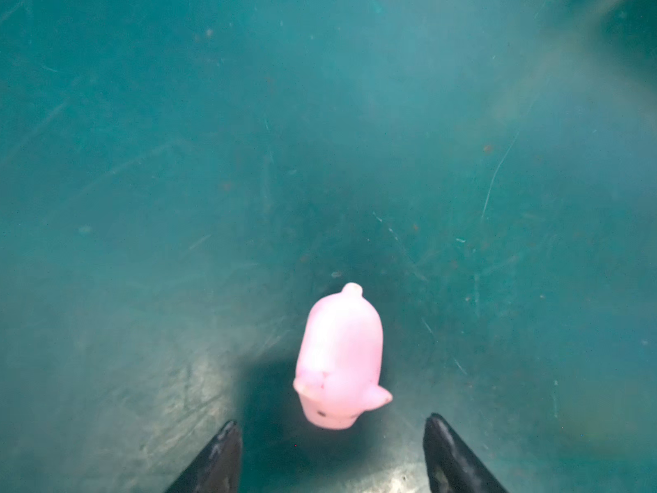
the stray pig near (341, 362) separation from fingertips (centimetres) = 2.2
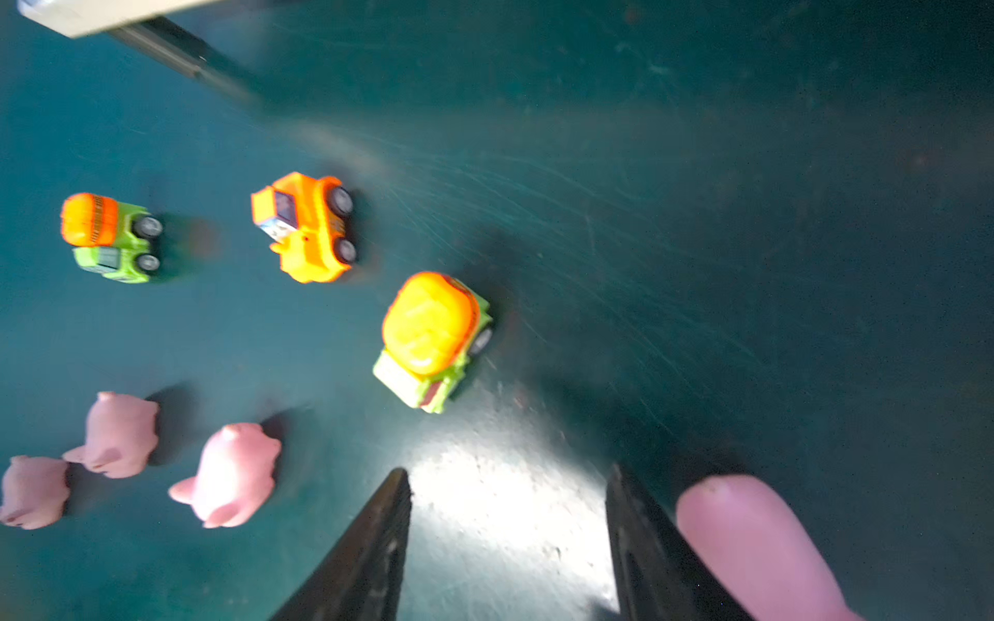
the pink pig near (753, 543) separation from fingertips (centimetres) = 6.4
